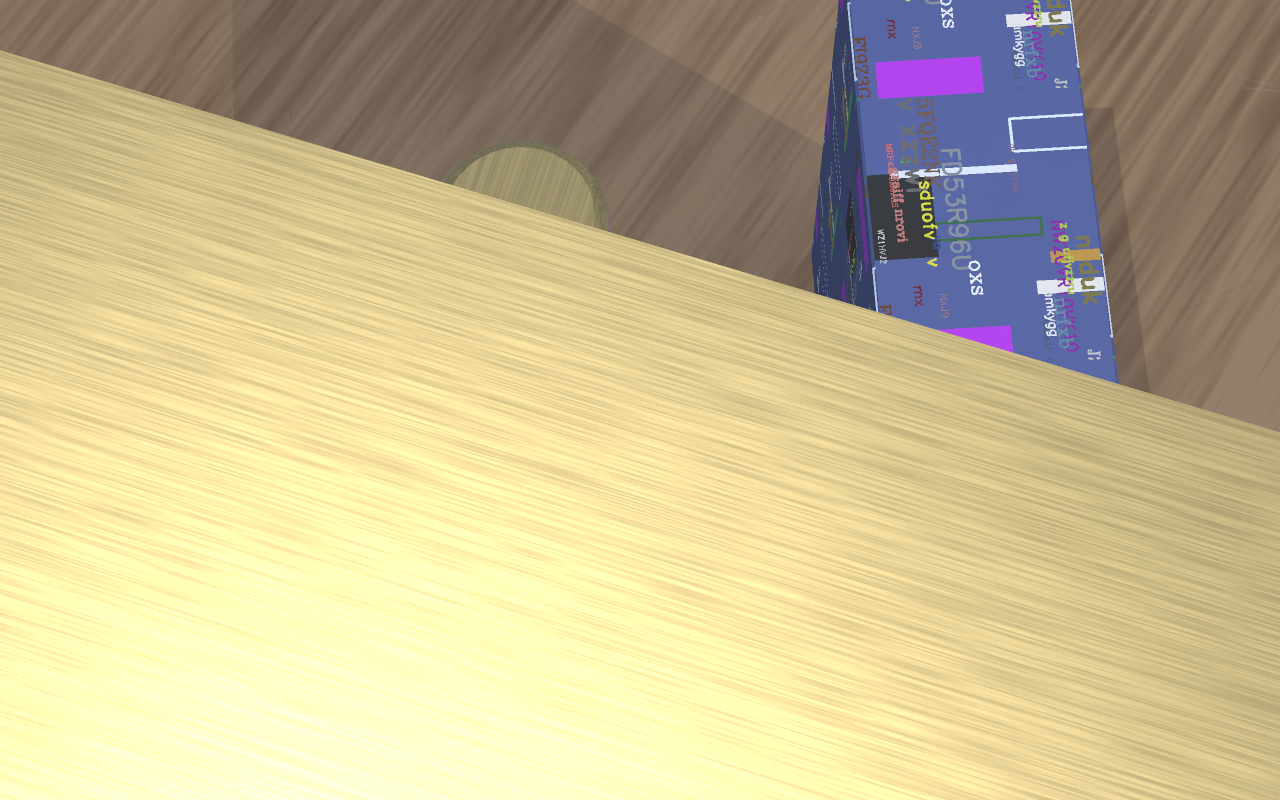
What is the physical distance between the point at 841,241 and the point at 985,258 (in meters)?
0.102

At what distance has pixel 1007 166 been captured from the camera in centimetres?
79.0

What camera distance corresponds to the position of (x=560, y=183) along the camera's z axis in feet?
2.862

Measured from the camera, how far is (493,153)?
34.49 inches

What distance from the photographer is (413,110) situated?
3.380ft

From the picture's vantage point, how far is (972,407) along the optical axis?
398 mm

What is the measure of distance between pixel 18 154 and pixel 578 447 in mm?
92

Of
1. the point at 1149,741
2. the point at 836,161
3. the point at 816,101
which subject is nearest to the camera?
the point at 1149,741

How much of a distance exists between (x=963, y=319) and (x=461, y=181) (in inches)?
6.96

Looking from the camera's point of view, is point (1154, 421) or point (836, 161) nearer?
point (1154, 421)

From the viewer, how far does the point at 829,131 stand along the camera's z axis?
897 millimetres

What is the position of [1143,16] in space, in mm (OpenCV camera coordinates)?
(180, -137, 1039)

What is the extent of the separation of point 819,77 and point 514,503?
25.84 inches

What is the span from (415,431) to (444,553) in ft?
0.059

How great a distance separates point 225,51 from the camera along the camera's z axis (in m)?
1.039

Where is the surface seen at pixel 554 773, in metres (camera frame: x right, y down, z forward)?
(-0.011, 0.049, 0.381)

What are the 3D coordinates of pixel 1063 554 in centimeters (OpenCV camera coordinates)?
(5.7, 2.1, 39.1)

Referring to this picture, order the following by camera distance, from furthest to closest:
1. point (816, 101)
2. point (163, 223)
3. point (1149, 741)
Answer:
1. point (816, 101)
2. point (163, 223)
3. point (1149, 741)

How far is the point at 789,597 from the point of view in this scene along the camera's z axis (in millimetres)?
389

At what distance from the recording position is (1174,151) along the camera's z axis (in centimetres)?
102.1

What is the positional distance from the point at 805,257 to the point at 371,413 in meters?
0.619
